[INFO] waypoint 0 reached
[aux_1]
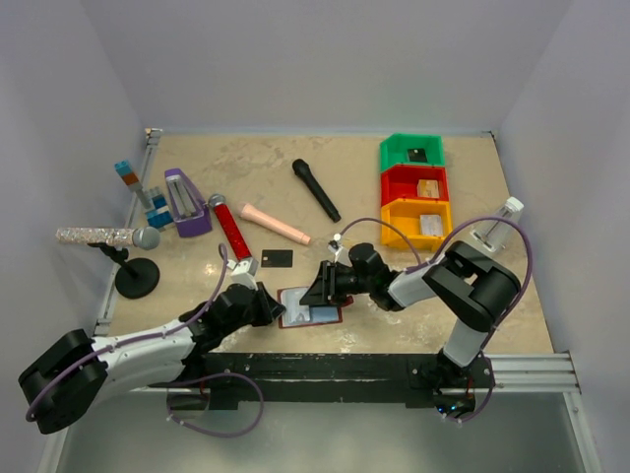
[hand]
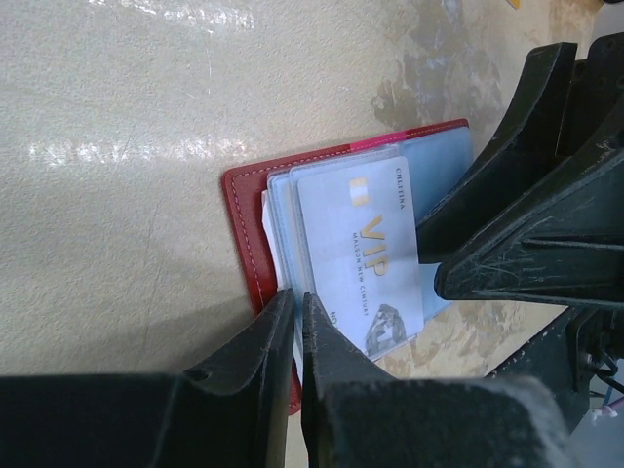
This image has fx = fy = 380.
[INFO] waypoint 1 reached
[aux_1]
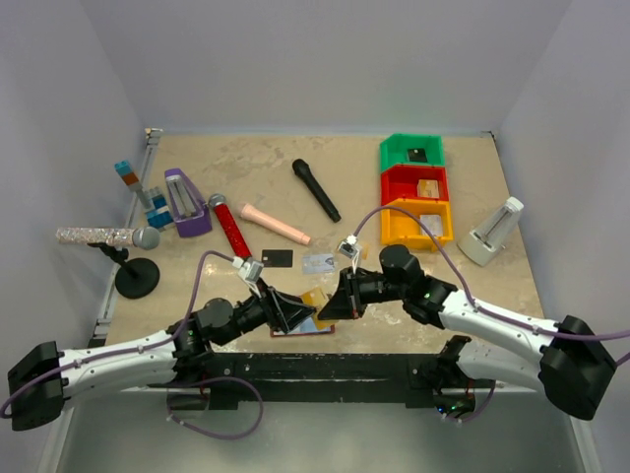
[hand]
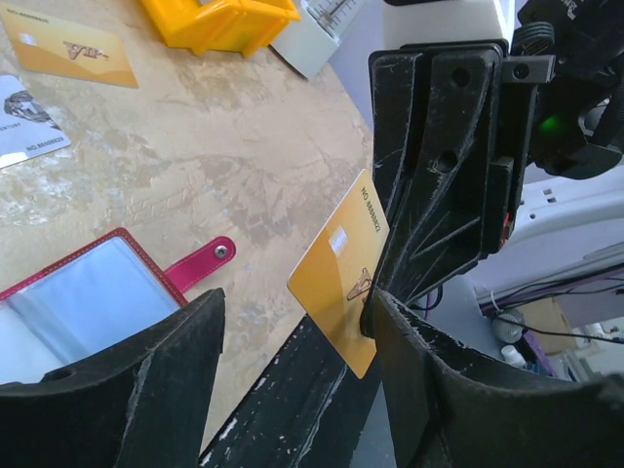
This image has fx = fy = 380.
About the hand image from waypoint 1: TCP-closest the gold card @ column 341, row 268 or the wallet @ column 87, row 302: the gold card
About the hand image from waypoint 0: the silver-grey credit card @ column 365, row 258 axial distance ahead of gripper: 20 mm
